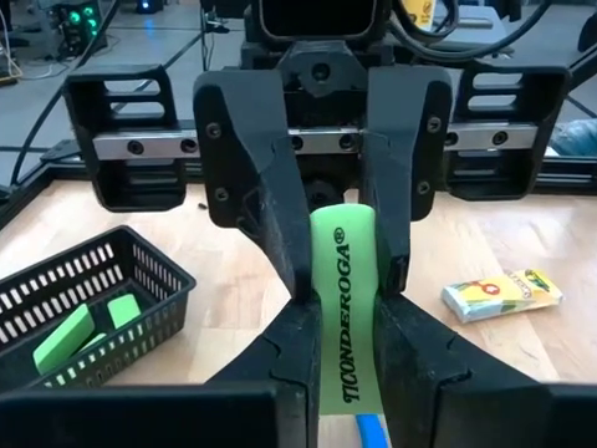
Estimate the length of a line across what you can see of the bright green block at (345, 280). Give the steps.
True size ≈ 5.3 cm
Edges: (342, 205), (351, 414)
Apparent size = √((351 − 342)² + (414 − 205)²) = 209 px
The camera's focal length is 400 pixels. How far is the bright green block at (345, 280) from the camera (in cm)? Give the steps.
Distance from the camera = focal length × true size / apparent size = 400 × 5.3 / 209 = 10.1 cm
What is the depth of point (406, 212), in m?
0.108
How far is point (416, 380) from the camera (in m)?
0.069
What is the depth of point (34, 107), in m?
3.002
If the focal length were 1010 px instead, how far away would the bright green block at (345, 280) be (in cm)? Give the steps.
Distance from the camera = focal length × true size / apparent size = 1010 × 5.3 / 209 = 25.6 cm
